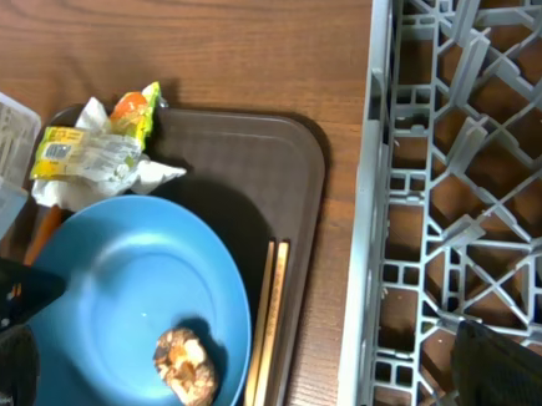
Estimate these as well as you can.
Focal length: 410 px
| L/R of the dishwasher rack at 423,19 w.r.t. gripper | right |
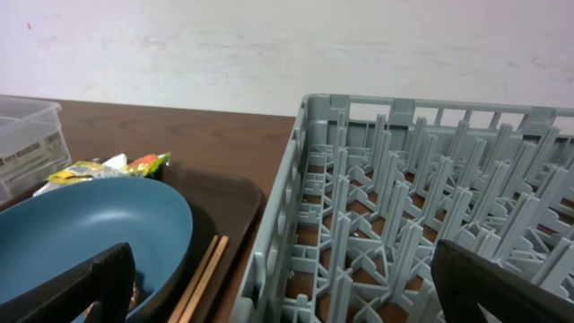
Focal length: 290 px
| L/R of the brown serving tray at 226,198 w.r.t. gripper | left |
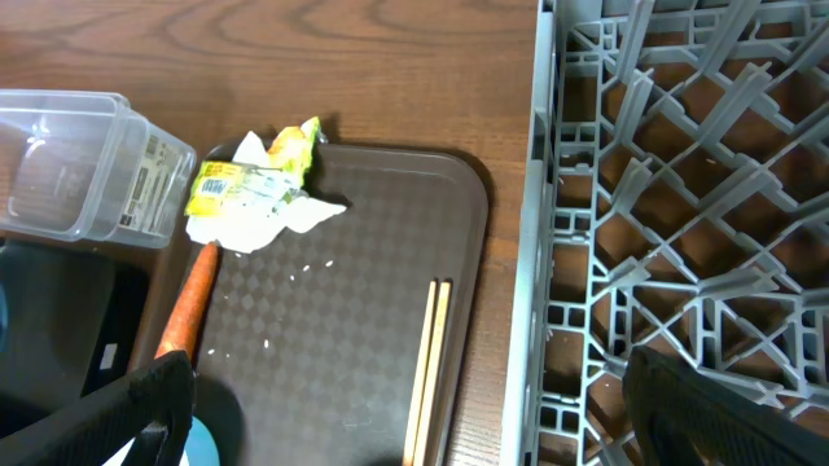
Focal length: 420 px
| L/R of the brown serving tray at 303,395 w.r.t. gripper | left |
